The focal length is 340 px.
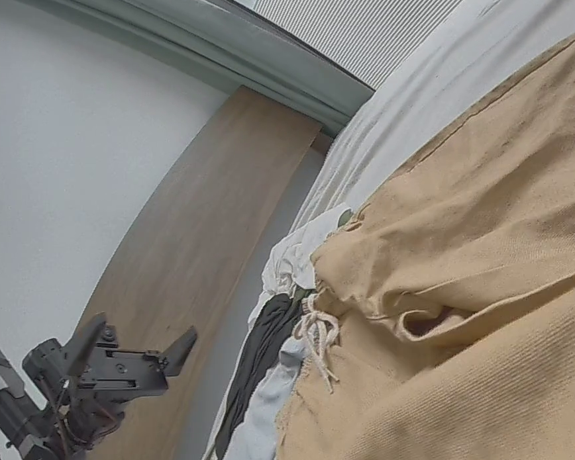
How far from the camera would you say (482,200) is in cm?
17.9

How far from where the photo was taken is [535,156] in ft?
0.54

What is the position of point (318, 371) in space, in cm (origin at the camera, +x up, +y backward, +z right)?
(-15.0, -35.3, 2.8)

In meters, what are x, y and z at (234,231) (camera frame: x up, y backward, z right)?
(-0.005, -1.189, -0.173)

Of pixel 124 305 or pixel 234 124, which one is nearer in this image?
pixel 124 305

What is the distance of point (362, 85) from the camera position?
1319 mm

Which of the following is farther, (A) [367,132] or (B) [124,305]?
(B) [124,305]

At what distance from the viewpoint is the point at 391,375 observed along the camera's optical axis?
21.6 cm

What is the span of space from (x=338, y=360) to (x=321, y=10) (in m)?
1.31

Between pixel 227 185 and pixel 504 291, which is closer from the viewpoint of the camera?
pixel 504 291

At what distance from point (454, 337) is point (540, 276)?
0.04 meters

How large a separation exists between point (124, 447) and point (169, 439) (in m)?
0.13

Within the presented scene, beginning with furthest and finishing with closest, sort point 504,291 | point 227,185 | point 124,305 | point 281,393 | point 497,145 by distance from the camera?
point 227,185 > point 124,305 > point 281,393 > point 497,145 > point 504,291

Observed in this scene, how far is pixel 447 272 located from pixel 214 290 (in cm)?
100.0

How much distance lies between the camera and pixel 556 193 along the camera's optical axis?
136mm

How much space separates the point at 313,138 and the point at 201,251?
25.71 inches

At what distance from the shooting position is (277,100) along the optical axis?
1.46m

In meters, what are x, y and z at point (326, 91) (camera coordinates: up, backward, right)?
(0.545, -1.363, 0.128)

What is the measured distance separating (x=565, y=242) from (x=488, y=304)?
41 mm

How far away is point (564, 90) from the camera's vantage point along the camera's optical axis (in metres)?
0.18

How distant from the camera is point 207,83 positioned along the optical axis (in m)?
1.51

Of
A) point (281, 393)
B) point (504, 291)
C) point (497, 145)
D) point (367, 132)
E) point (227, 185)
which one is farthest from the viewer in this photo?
point (227, 185)

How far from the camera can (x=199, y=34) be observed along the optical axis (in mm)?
1311
